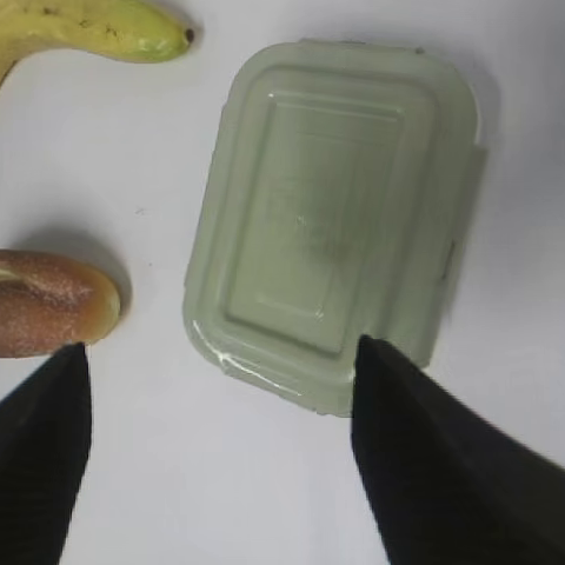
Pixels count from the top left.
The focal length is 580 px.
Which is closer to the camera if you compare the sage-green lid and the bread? The sage-green lid.
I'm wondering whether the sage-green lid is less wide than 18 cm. Yes.
